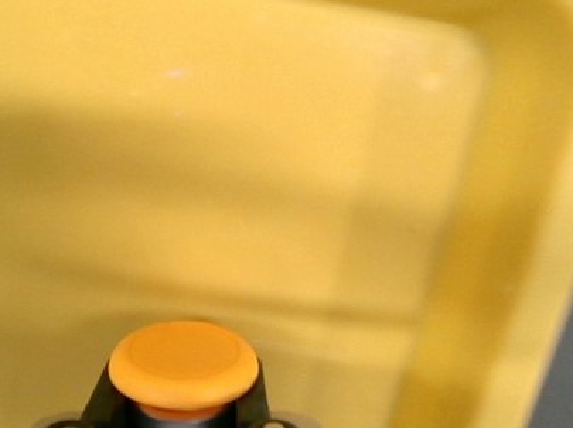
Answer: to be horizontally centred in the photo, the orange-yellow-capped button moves right.
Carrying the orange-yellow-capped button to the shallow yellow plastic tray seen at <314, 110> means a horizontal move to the right in the frame.
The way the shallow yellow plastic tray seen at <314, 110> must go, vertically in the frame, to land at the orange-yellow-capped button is down.
